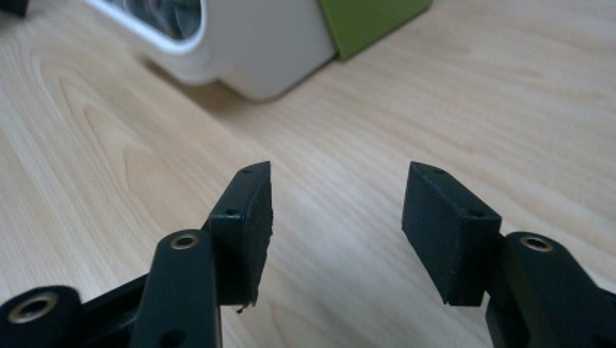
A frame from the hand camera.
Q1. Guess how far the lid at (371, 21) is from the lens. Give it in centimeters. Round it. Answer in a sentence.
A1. The range from the camera to the lid at (371, 21) is 22 cm.

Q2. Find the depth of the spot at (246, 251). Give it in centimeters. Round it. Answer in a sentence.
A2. The distance between the lens and the spot at (246, 251) is 7 cm.

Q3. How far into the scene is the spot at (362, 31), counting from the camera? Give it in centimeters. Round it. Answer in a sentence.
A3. Relative to the camera, the spot at (362, 31) sits at a depth of 22 cm.

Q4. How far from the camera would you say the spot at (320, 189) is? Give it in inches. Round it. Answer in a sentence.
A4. The spot at (320, 189) lies at roughly 6 in from the camera.

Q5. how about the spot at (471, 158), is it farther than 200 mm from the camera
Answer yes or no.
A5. No

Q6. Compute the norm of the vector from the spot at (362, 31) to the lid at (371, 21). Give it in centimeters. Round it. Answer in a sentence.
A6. The segment joining the spot at (362, 31) and the lid at (371, 21) has a length of 1 cm.

